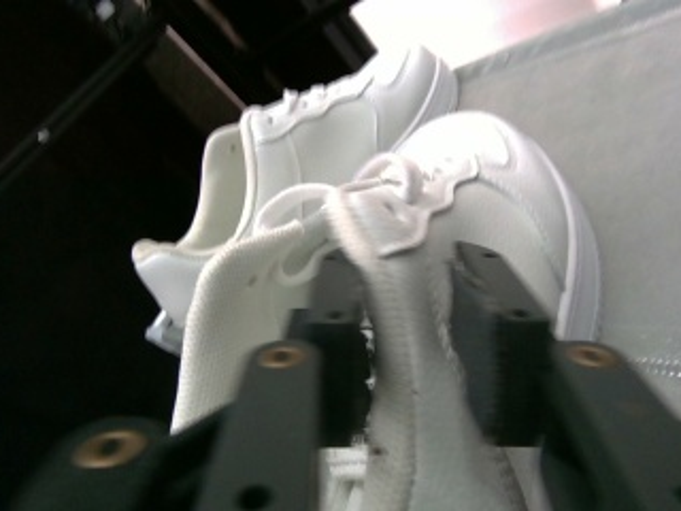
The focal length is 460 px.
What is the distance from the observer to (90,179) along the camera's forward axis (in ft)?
3.87

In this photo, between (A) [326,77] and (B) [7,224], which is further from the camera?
(A) [326,77]

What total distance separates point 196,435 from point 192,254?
7.18 inches

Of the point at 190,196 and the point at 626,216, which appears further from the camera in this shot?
the point at 190,196

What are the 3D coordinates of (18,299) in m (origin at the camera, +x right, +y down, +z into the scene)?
(-0.740, 0.100, 1.101)

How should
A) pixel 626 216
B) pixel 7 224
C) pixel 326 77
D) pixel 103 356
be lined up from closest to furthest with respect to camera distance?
pixel 626 216 < pixel 7 224 < pixel 103 356 < pixel 326 77

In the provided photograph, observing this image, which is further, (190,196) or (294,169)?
(190,196)

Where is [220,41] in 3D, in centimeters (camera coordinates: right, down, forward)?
(-33.0, -59.1, 129.2)

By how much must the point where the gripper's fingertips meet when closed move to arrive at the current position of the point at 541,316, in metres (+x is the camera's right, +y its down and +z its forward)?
(0.018, 0.004, -0.038)

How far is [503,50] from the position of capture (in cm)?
32.5

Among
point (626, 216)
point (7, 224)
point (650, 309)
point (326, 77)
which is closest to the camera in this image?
point (650, 309)

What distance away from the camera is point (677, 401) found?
0.14 m

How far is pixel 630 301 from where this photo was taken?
16.7cm

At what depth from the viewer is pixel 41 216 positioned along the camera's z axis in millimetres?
1114

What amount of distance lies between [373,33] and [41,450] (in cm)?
140.4

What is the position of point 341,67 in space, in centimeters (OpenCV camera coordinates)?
(0.4, -53.4, 130.9)

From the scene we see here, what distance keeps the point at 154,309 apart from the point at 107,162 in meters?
0.41

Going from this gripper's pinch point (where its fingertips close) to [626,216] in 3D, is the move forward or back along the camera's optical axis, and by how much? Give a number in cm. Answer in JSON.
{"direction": "forward", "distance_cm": 7.8}

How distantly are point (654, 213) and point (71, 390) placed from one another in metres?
1.33

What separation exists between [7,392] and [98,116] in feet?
2.25

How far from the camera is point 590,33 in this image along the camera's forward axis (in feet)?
0.90

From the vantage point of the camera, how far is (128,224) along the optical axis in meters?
1.25

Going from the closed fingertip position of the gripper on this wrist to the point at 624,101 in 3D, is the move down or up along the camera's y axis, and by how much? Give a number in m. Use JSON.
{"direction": "up", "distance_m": 0.085}

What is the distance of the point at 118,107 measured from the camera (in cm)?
120.9

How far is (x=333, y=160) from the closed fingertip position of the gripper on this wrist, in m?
0.17

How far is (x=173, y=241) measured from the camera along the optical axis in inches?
52.39

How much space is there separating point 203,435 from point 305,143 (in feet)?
0.70
